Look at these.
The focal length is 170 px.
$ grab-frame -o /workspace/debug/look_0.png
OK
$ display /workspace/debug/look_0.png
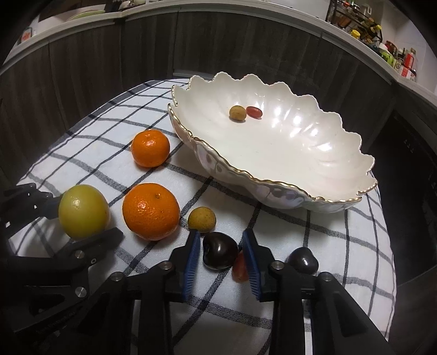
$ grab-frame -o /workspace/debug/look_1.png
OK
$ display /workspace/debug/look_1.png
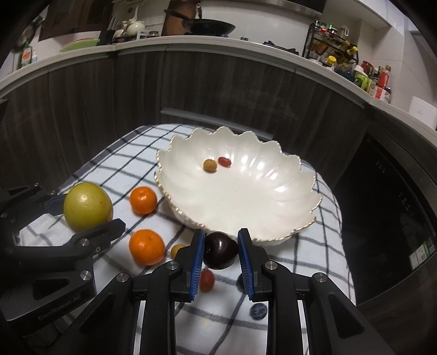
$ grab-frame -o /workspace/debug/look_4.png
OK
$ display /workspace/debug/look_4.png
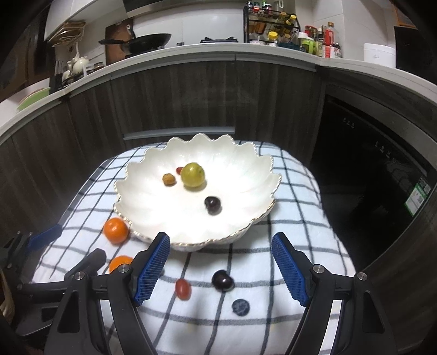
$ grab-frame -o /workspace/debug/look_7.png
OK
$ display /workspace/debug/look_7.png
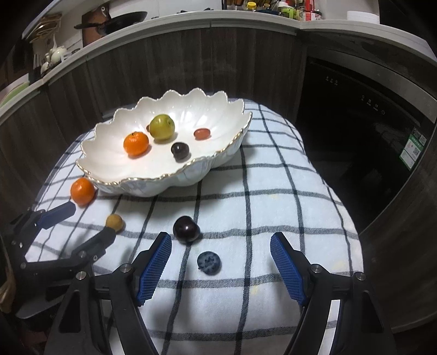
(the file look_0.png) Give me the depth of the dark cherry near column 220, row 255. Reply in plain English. About 11.0 cm.
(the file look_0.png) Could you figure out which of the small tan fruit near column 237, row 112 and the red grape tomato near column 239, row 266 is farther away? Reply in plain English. Looks like the small tan fruit.
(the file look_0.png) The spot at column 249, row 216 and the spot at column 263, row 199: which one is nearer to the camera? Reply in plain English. The spot at column 263, row 199.
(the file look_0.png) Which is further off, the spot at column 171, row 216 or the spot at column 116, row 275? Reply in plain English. The spot at column 171, row 216, by depth.
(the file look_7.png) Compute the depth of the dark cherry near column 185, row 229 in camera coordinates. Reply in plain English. 15.6 cm or so.
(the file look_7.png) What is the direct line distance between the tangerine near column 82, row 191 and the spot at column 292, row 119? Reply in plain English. Estimated: 86.4 cm.
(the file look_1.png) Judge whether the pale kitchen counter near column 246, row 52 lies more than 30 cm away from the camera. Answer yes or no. Yes
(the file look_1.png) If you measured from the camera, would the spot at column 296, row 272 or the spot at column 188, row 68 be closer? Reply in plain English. That's the spot at column 296, row 272.
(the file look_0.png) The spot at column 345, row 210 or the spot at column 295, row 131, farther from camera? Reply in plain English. I think the spot at column 295, row 131.
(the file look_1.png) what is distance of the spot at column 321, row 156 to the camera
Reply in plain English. Approximately 69.8 cm.
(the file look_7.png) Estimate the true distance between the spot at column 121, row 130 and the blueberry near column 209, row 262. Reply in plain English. The distance is about 30.9 cm.
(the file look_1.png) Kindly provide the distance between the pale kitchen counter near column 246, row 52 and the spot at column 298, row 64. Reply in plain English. roughly 21.2 cm
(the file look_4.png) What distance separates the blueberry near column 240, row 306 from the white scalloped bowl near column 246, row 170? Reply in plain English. Around 25.3 cm.
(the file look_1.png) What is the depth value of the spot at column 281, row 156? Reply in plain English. Close to 35.2 cm.
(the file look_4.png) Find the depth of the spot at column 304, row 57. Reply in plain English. I'd estimate 46.7 cm.
